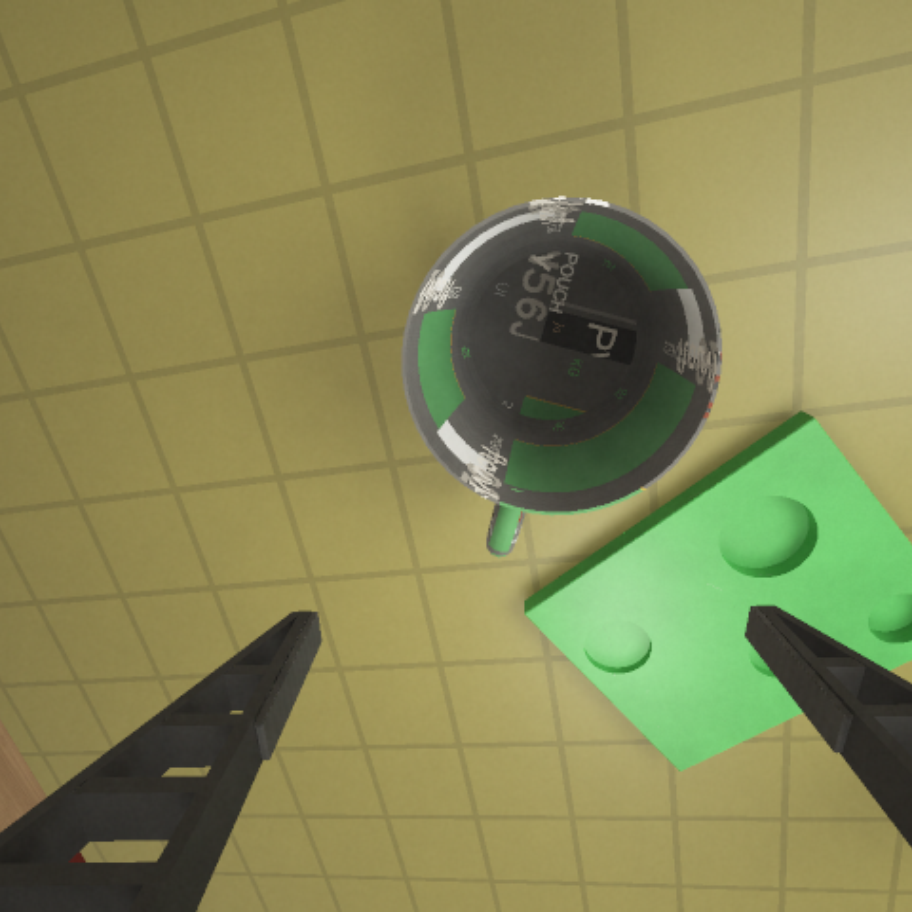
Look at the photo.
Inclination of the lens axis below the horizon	68 deg
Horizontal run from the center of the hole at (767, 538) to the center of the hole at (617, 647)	8.6 centimetres
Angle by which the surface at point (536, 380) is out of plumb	90 deg
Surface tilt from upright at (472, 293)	11 deg
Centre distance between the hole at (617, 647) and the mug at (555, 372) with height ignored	15.1 centimetres
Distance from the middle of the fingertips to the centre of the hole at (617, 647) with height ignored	11.6 centimetres
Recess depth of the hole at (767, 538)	0.8 centimetres
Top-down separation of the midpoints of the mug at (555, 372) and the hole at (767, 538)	12.6 centimetres
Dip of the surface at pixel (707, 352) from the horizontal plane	89 deg
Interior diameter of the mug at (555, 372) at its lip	8.4 centimetres
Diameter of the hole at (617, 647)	3.2 centimetres
